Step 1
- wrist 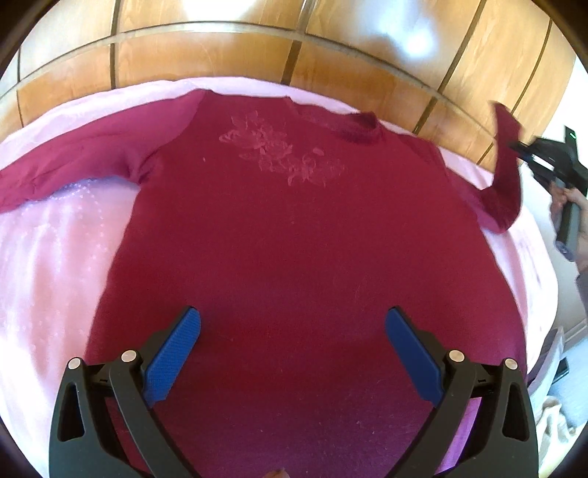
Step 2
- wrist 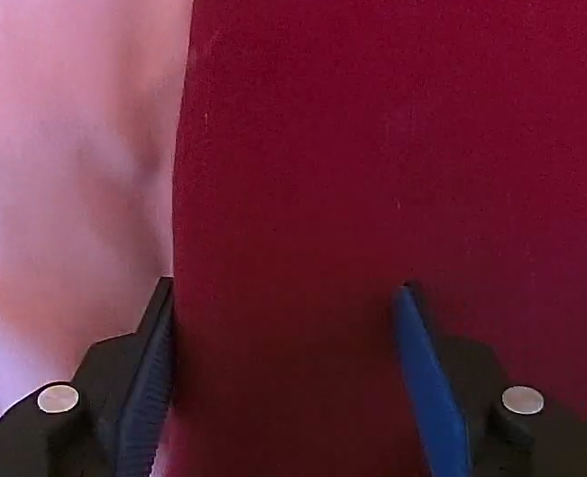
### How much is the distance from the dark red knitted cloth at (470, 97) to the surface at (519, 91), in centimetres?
2.4

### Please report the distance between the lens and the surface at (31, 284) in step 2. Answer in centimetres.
12.7

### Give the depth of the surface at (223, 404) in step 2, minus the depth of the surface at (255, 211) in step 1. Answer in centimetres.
-4.8

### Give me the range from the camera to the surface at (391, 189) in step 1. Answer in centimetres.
21.9

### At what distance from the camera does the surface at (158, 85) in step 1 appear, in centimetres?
28.1

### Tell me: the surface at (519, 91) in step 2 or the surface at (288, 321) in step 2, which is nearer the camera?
surface at (288, 321) in step 2

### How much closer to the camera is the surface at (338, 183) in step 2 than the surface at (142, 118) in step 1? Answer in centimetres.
6.2

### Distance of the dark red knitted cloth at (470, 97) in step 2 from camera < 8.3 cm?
no

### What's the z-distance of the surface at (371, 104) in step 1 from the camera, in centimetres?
46.0

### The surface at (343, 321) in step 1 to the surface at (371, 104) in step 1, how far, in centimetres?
53.7

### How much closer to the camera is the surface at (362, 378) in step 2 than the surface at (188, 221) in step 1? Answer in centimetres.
2.0

